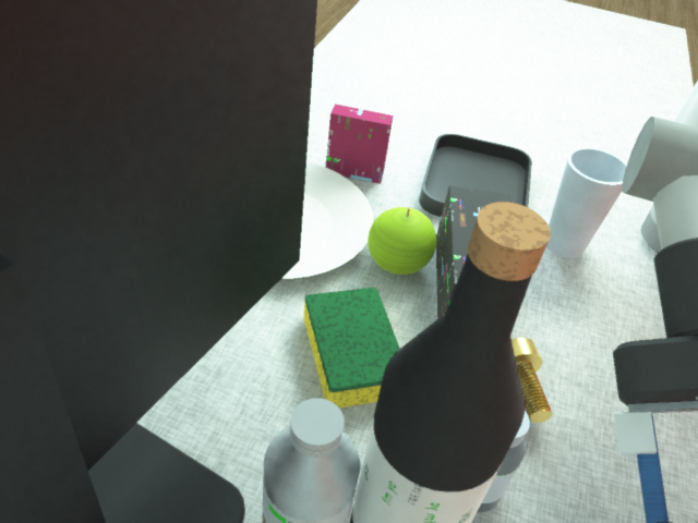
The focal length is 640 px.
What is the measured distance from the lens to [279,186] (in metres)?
0.47

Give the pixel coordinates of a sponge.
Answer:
(349, 343)

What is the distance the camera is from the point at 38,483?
1.037 feet

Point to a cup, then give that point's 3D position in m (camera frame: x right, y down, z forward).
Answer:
(584,199), at (0.241, -0.063, 0.652)

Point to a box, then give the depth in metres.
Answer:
(358, 143), 0.746 metres

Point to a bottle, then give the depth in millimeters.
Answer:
(311, 467), 360 millimeters

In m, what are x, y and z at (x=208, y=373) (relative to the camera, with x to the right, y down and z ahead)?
(-0.120, 0.096, 0.554)

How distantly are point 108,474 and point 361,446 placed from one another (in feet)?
0.63

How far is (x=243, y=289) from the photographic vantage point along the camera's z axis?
486mm

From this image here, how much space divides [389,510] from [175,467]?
0.620 ft

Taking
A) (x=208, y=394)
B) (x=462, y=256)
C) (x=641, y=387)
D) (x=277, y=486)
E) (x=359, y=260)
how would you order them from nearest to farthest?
1. (x=277, y=486)
2. (x=641, y=387)
3. (x=208, y=394)
4. (x=462, y=256)
5. (x=359, y=260)

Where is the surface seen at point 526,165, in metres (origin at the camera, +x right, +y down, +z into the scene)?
(0.230, -0.125, 0.824)

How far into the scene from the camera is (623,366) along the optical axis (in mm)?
440

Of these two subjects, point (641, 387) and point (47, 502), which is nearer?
point (47, 502)

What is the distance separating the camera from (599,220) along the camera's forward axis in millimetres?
673

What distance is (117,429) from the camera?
411 millimetres

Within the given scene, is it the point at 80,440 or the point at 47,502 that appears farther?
the point at 80,440

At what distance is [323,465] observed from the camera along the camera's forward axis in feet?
1.18

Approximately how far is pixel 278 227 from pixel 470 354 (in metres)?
0.24

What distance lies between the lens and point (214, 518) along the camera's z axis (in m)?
0.45

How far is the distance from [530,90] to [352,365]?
2.128 feet
